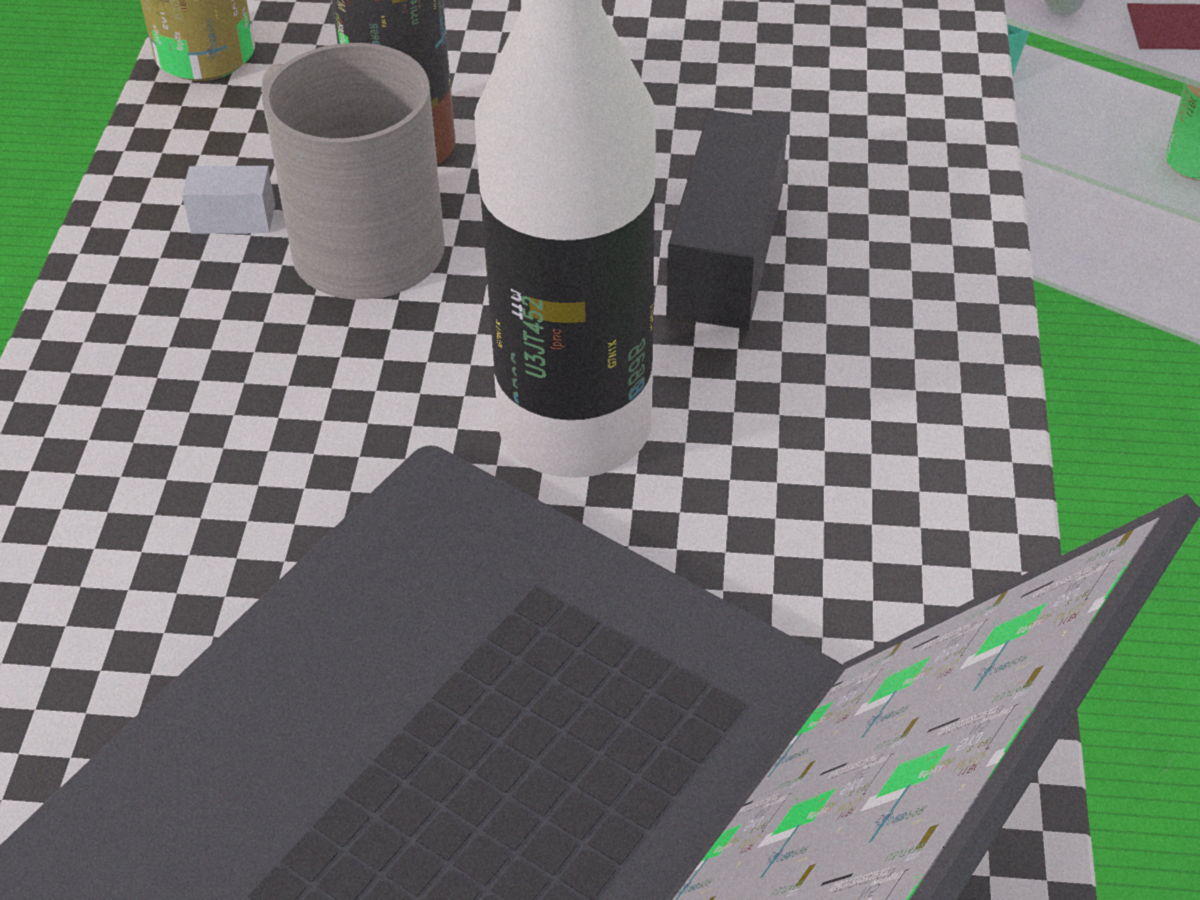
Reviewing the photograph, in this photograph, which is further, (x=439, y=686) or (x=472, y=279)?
(x=472, y=279)

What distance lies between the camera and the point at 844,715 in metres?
0.703

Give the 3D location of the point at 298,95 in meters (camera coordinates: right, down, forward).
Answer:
(-0.157, -0.185, 0.933)

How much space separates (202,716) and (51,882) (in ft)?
0.299

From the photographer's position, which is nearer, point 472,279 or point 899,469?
point 899,469

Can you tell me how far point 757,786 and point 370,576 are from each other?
203 mm

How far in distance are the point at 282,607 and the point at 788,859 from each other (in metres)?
0.283

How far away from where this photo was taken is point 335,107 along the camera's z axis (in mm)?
953

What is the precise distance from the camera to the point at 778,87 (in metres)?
1.071

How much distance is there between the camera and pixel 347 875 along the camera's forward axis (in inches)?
27.72

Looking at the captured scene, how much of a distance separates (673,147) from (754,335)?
16.1cm

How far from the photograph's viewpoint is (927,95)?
3.492 ft

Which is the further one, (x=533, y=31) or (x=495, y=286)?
(x=495, y=286)

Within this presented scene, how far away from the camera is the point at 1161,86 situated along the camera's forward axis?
2.374 m

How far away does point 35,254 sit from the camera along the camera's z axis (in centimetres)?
217.2

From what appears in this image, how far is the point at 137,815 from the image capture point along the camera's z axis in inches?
28.53

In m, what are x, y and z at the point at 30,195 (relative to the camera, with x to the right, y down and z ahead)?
(-0.715, -0.320, 2.248)

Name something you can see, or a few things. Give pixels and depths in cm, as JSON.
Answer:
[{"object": "mug", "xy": [361, 184], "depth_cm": 89.3}]
